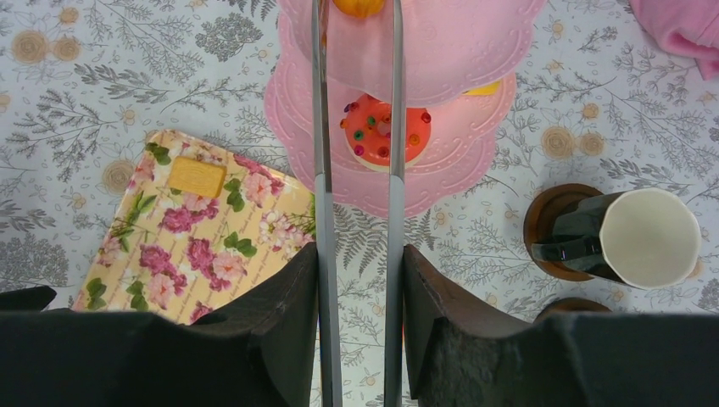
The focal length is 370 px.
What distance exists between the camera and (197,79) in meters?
0.412

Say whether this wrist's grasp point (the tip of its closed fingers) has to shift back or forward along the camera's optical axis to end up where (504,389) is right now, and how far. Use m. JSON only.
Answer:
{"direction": "back", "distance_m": 0.099}

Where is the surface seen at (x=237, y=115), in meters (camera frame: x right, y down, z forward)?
(-0.141, -0.103, 0.411)

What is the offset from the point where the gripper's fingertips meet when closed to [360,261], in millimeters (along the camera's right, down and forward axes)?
(-2, 41, 255)

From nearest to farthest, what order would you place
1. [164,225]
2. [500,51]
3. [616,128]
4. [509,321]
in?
1. [509,321]
2. [500,51]
3. [164,225]
4. [616,128]

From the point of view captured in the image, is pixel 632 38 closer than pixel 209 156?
No

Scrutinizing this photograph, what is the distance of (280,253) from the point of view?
398 millimetres

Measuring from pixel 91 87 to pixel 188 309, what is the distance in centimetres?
27.1

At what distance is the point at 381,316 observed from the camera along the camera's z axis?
0.401m

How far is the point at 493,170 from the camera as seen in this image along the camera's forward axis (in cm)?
41.6

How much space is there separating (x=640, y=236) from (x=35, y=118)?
612 millimetres

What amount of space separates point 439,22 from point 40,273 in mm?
468

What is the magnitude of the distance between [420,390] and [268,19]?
0.434 metres

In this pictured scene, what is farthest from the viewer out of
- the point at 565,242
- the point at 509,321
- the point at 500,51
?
the point at 565,242

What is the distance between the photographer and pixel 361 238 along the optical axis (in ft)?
1.333

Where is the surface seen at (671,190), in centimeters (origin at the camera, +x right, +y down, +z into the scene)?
(35.9, -2.0, 42.2)

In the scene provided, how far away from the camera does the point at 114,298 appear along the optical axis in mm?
389

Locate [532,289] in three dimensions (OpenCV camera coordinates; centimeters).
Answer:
(18.9, 9.2, 40.9)

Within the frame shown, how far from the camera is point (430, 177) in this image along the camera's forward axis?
0.404 metres

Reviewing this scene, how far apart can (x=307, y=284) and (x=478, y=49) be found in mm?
164

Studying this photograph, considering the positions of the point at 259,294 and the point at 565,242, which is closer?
the point at 259,294

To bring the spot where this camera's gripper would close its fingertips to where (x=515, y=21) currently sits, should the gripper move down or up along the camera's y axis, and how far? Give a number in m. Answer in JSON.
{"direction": "up", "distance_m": 0.121}

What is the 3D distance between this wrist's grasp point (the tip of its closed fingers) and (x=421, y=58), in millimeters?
117

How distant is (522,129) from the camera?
1.381 feet

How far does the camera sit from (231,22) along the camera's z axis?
41.8 cm

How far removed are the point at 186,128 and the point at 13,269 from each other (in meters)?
0.238

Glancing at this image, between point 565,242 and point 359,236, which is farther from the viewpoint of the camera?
point 359,236
